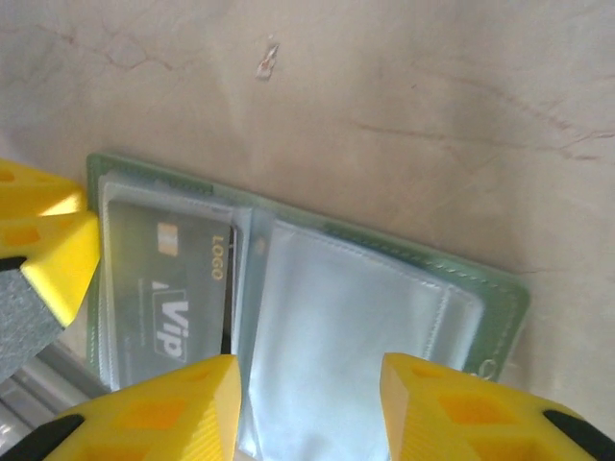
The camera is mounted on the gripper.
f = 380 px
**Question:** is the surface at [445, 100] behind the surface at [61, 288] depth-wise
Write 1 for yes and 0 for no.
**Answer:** 0

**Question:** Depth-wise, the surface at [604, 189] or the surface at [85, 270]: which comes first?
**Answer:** The surface at [604, 189]

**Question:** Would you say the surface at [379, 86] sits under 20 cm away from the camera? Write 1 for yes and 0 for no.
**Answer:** 1

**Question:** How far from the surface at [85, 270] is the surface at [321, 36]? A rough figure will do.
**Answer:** 12 cm

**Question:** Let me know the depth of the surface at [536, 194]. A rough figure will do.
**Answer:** 9 cm

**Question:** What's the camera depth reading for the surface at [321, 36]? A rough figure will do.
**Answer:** 11 cm

